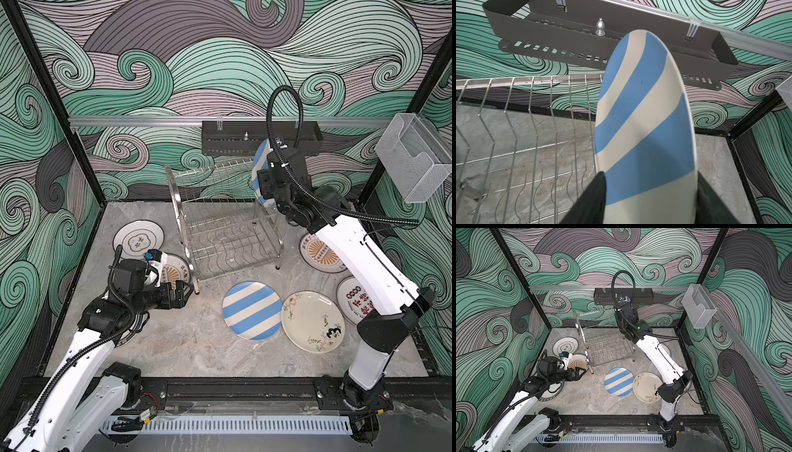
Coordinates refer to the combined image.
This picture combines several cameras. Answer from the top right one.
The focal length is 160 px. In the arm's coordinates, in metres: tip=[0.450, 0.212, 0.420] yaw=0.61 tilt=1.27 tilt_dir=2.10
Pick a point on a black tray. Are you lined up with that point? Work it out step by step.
Black tray: at (566, 22)
Where the gripper would land if lowered straight down: (633, 197)
Gap right in the picture: about -0.152 m
Gap up in the picture: about 0.298 m
Picture right, in the arm's axes = (cos(yaw), sin(yaw)) = (cos(0.61), sin(0.61)) = (0.820, 0.573)
Picture up, in the arm's axes = (-sin(yaw), cos(yaw)) = (-0.573, 0.820)
Move = gap right * picture right + gap up * picture up = -0.152 * (0.820, 0.573) + 0.298 * (-0.573, 0.820) = (-0.295, 0.157) m
Target = tip + move = (0.450, 0.212) + (-0.295, 0.157) = (0.155, 0.369) m
Distance to move = sqrt((-0.295)^2 + 0.157^2) = 0.334 m
Lined up (within 0.02 m)? 0.334 >= 0.02, so no
